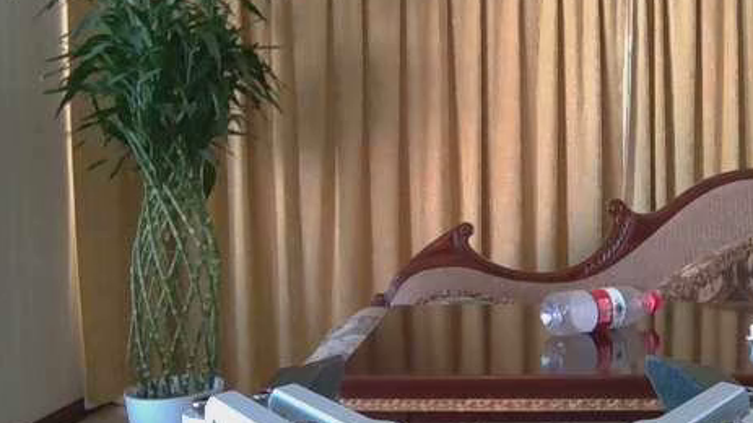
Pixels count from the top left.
Question: Before I pick it up, is the bottle at <568, 313> wider than 0.1 ft? Return a boolean.
Answer: True

Question: Need depth of the potted plant at <160, 64> from the camera. Reply in plain English.
Answer: By my estimate, the potted plant at <160, 64> is 7 ft from the camera.

Question: How far away from the viewer does the bottle at <568, 313> sit? Reply in plain English.
Answer: From where the picture was taken, the bottle at <568, 313> is about 3 ft away.

